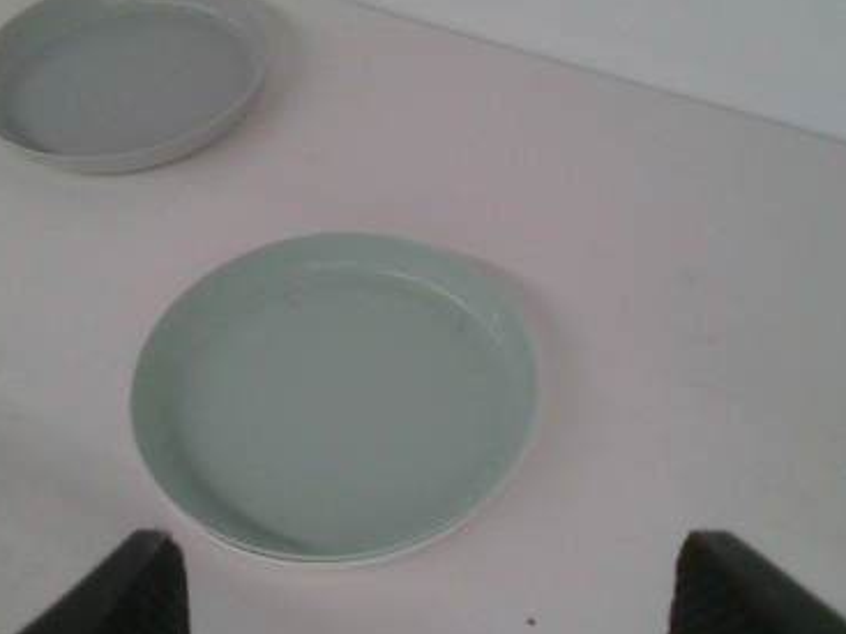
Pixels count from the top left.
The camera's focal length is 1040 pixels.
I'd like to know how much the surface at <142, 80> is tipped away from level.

Around 1°.

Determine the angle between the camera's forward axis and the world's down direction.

Around 39°.

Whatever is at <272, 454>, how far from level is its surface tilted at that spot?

Around 2°.

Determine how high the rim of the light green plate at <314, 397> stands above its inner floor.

Around 1.8 cm.

